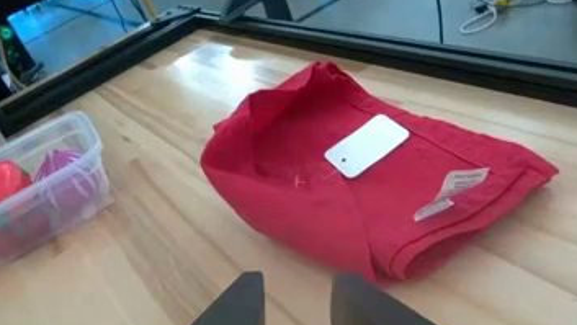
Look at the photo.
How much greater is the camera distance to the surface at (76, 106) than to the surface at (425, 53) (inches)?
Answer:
8.7
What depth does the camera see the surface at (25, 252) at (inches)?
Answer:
16.0
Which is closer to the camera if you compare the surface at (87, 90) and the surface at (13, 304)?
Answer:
surface at (13, 304)
